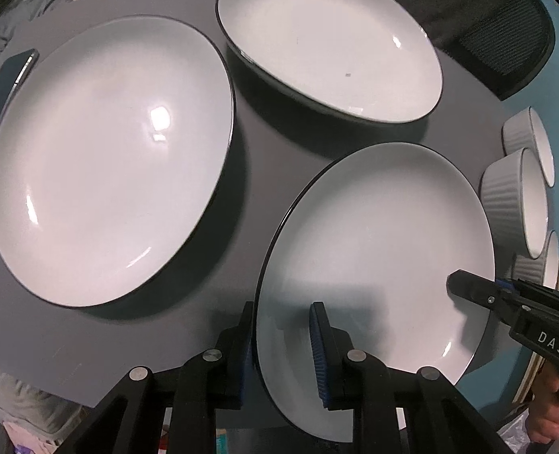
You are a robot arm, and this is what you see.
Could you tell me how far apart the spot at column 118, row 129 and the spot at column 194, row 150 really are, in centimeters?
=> 5.6 cm
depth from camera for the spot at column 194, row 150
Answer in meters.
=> 0.119 m
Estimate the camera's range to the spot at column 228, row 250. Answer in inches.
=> 5.5 in
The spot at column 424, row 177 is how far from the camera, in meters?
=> 0.117 m
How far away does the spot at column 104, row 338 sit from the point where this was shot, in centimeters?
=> 12.1 cm
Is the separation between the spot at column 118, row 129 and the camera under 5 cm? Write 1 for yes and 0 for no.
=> 0
